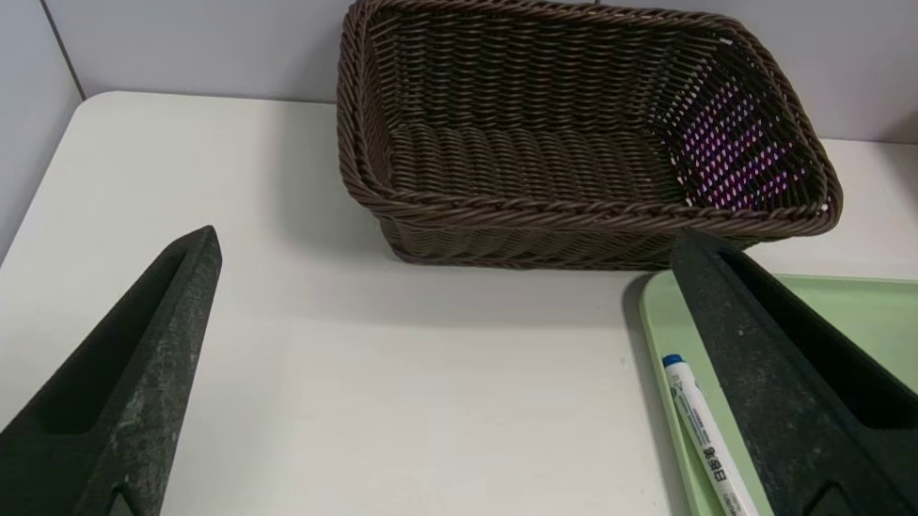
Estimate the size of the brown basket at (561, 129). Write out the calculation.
Physical size ≈ 29.9 cm
Edge pixels: (337, 123), (822, 148)
Size in the image = √((822 − 337)² + (148 − 123)²) = 486 px
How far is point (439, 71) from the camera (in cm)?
46.3
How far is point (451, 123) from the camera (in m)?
0.494
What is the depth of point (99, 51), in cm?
47.8
